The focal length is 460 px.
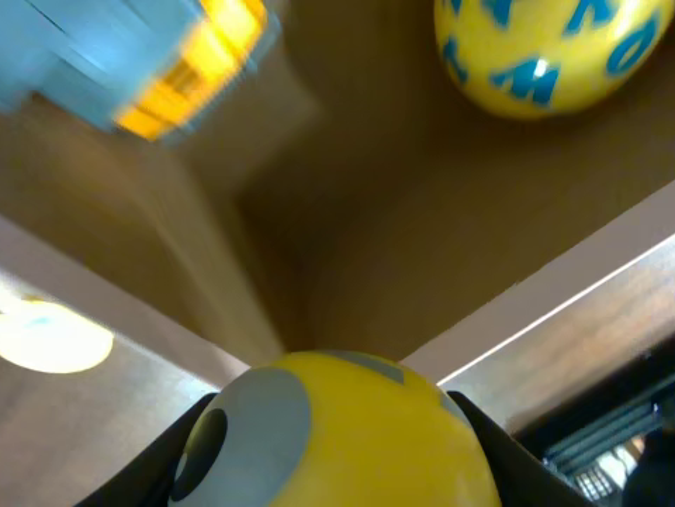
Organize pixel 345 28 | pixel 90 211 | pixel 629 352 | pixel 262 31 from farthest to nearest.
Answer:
pixel 629 352, pixel 345 28, pixel 262 31, pixel 90 211

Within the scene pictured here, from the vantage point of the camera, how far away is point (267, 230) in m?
0.201

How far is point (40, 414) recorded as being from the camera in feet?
0.831

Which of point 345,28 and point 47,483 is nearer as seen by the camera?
point 345,28

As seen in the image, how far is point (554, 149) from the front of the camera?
14.9 cm

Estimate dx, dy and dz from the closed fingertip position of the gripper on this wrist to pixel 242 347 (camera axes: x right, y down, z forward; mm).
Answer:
(-25, -8, 31)

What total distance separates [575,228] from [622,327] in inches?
8.72

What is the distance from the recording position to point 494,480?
6.3 cm

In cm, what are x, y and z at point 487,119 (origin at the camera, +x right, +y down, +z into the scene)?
(6.1, -5.4, 18.4)

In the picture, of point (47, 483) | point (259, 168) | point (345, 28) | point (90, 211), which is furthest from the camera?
point (47, 483)

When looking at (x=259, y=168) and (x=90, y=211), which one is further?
(x=259, y=168)

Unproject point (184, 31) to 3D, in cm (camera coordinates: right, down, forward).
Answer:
(-3.3, -4.8, 9.8)

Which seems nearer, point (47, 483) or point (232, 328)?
point (232, 328)

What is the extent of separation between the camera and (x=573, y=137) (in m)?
0.147

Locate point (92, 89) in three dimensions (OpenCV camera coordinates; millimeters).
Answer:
(-53, -36, 98)

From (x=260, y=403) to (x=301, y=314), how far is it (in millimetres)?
103

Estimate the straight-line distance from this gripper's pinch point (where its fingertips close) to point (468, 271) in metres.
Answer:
0.067

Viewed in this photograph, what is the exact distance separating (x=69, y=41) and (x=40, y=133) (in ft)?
0.105

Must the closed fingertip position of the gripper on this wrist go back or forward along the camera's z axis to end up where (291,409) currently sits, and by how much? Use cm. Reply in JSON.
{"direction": "back", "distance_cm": 2.8}

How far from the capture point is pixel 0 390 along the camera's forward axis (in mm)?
238

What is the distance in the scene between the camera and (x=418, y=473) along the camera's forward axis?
0.198 ft

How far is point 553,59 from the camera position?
4.71 inches

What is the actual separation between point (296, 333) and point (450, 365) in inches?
2.22

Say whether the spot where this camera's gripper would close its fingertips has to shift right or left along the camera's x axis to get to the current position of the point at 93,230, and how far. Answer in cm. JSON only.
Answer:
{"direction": "left", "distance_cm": 5.7}

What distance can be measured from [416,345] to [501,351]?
18.1cm

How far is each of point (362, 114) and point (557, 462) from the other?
325mm

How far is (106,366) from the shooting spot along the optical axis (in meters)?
0.241
